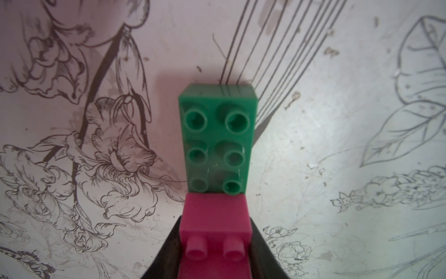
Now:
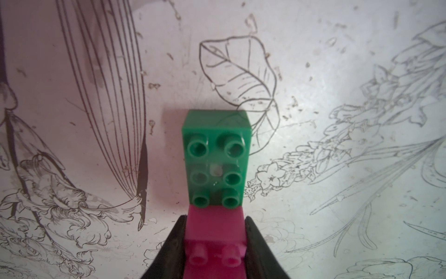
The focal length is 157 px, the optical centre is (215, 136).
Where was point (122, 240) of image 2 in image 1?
[163, 221]
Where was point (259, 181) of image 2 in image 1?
[364, 193]
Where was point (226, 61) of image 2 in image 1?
[433, 49]
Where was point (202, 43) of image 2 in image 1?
[423, 18]
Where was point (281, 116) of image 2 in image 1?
[442, 129]
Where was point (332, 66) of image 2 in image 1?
out of view
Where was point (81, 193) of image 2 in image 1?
[152, 155]
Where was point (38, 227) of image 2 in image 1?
[69, 182]
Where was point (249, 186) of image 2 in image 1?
[349, 196]
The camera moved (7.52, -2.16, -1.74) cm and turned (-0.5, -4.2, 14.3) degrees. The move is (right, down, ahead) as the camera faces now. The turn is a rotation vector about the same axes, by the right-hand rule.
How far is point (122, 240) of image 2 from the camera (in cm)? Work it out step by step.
Same point in image 1: (163, 221)
Lens distortion: small, but non-square pixels can throw off triangulation
Depth ≈ 15.5 cm
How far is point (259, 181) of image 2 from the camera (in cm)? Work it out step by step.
Same point in image 1: (364, 193)
Lens distortion: small
With the camera's turn undone = (364, 193) rotated by (0.5, 4.2, -14.3) degrees = (398, 153)
Shift in x = 398 − 259 = 139 px
Pixels from centre = 398 − 215 = 183 px
Depth = (focal length × move right − pixels from centre × move ahead) ÷ shift = (157 × 7.52 − 183 × (-1.74)) ÷ 139 = (1180.64 − (-318.42)) ÷ 139 = 1499.06 ÷ 139 = 10.8 cm
